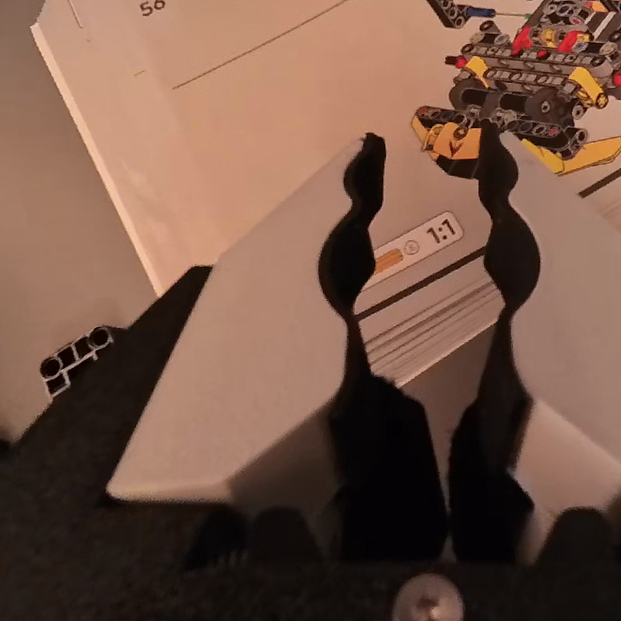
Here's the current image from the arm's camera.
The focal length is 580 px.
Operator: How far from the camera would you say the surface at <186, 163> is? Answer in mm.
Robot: roughly 205 mm
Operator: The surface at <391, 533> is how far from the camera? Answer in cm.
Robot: roughly 16.8 cm
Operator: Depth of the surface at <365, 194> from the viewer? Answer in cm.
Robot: roughly 11.9 cm
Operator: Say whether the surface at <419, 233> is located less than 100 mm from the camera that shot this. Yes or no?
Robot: no
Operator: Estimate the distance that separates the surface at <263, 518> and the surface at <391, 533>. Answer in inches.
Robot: roughly 4.4 in
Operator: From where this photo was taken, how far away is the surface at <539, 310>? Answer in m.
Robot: roughly 0.082 m
